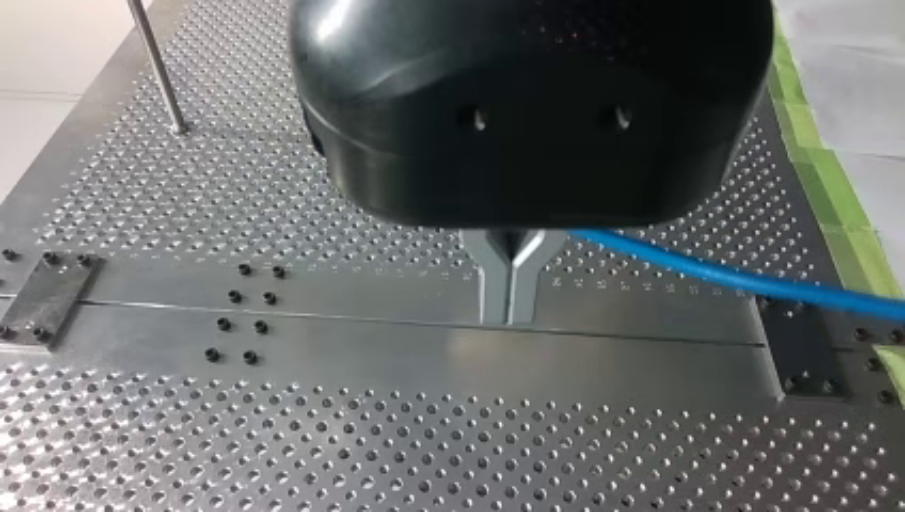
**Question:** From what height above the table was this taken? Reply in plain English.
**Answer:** It's 439 mm up.

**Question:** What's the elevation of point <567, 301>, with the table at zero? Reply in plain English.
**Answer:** Its height is 0 mm.

